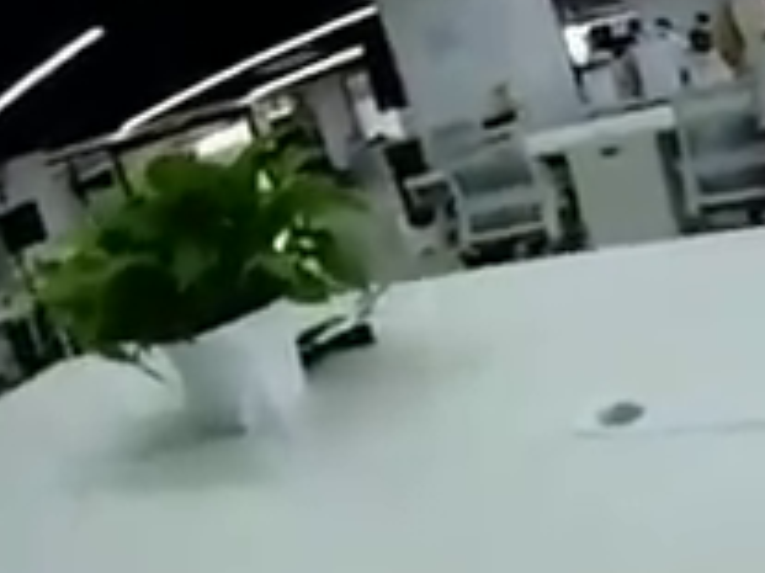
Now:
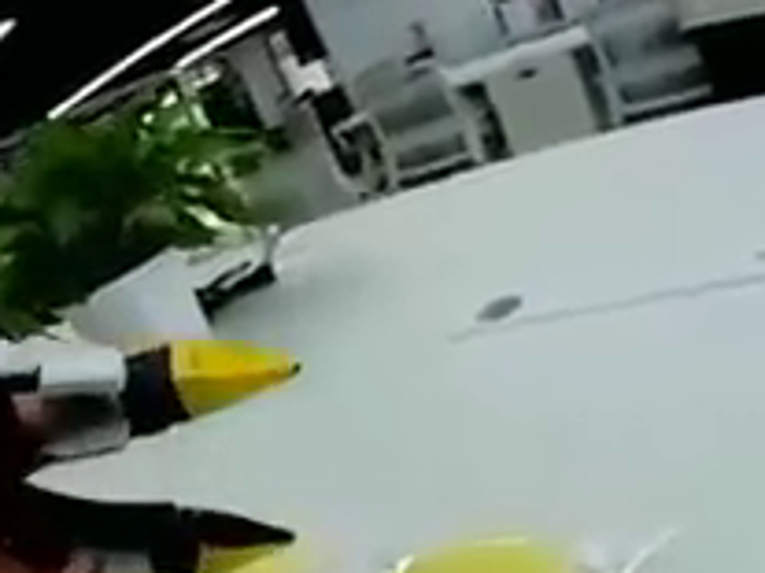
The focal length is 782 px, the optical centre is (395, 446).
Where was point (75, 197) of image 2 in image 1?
[196, 237]
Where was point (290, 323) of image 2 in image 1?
[401, 395]
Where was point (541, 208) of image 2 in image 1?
[646, 308]
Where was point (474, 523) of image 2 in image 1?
out of view
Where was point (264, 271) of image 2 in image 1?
[361, 331]
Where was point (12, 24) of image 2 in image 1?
[100, 32]
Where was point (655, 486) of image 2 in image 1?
out of view
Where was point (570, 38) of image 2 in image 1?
[654, 120]
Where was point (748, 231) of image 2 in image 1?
out of view
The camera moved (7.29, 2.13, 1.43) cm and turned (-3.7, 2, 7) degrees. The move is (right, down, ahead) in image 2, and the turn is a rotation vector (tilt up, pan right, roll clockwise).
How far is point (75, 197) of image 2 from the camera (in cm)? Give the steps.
Match in image 1: (196, 237)
Lens distortion: too large to triangulate
Estimated depth ≈ 74.7 cm
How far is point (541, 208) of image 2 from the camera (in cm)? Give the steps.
Match in image 1: (646, 308)
Lens distortion: too large to triangulate
Estimated depth ≈ 82.4 cm
